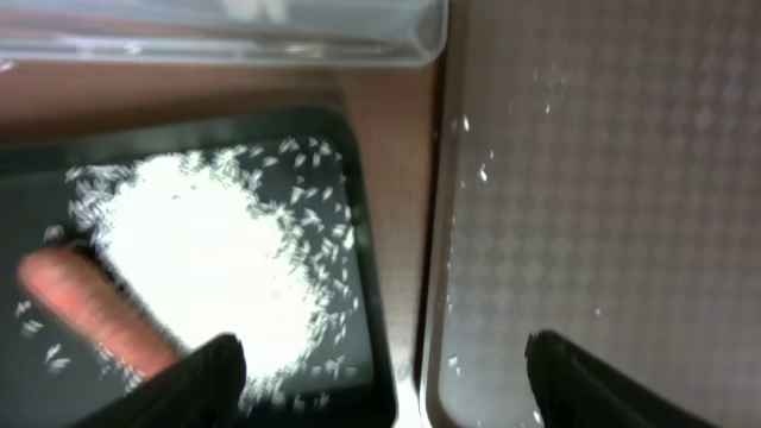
Input: Work out how far left or right the black tray at (45, 400) is from the claw. Measure in m. Just the number. Use signs: + is right.
Output: -0.201
Input: Based on the wrist camera, what up or down move of the end effector aligns it with the black tray at (45, 400), in m? Just the number. Positive means down.
Output: 0.128
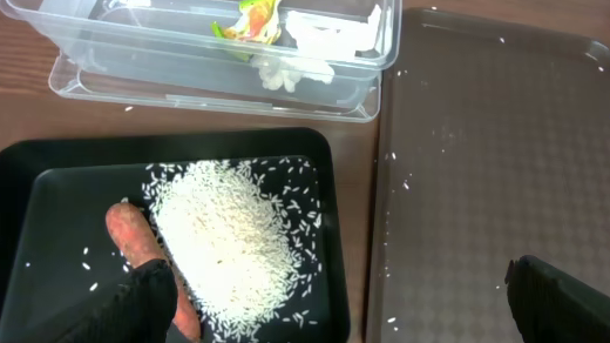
Input: Work out how far left or right the black tray at (56, 181) is from the claw. Measure in m. Just the number. Count right as positive.
Output: -0.249
